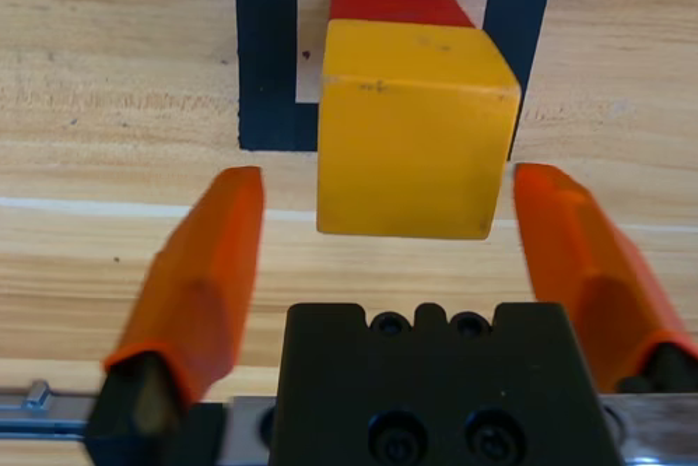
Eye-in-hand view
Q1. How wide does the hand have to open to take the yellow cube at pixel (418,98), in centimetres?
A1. 4.0 cm.

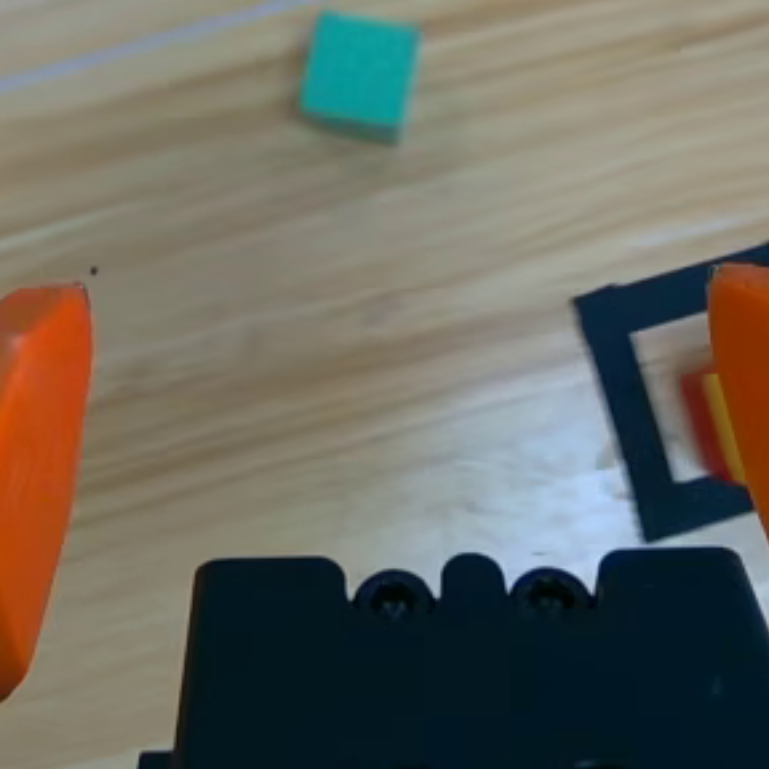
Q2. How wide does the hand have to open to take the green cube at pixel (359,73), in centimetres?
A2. 4.0 cm.

